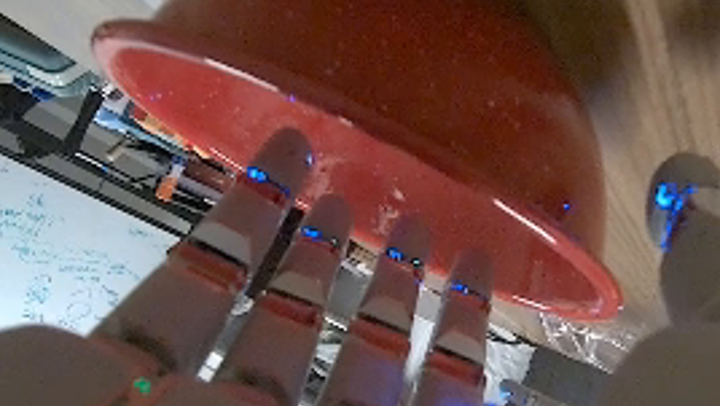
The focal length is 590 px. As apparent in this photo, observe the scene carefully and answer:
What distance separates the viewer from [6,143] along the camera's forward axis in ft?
6.188

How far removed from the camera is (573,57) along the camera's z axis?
0.159 m

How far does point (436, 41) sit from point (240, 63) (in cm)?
3.7

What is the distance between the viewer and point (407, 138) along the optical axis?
0.109 meters

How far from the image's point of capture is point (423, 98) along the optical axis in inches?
4.47

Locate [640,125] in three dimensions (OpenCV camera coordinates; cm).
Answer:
(8.5, -2.2, 17.2)

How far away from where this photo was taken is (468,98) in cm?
11.5

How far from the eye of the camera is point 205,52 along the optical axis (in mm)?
121

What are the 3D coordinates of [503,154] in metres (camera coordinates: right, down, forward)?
(0.028, -0.009, 0.114)

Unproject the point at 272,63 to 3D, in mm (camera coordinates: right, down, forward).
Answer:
(-15, -23, 116)

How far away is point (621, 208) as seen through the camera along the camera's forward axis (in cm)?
23.4

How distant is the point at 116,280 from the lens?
7.040 feet

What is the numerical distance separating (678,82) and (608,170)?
0.068m

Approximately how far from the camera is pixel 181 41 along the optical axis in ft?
0.408
